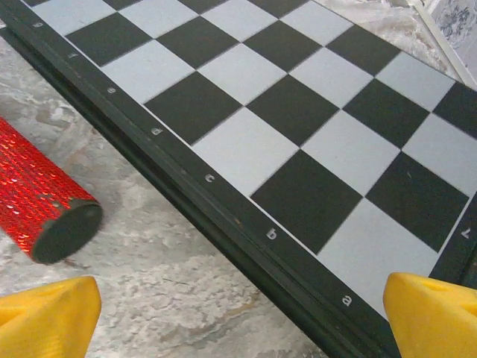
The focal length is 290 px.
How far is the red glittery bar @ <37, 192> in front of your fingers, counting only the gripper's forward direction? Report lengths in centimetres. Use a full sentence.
Ignoring sideways offset, the red glittery bar @ <37, 192> is ahead of the fingertips along the approach axis by 4.9 cm.
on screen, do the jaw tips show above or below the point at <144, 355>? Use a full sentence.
The jaw tips appear above the point at <144, 355> in the image.
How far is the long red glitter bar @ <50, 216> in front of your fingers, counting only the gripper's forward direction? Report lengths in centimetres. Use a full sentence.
Ignoring sideways offset, the long red glitter bar @ <50, 216> is ahead of the fingertips along the approach axis by 3.9 cm.
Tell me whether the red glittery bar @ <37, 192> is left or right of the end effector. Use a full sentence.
Relative to the end effector, the red glittery bar @ <37, 192> falls on the left.
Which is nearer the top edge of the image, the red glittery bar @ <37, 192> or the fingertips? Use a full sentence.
The red glittery bar @ <37, 192> is nearer the top of the image than the fingertips.
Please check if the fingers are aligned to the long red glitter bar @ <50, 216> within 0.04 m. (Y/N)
N.
